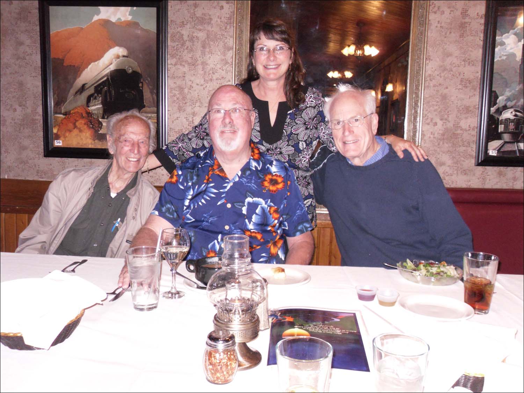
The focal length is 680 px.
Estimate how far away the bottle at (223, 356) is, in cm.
134.8
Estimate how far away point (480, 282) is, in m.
1.731
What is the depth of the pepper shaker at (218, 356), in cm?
134.8
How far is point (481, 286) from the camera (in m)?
1.731
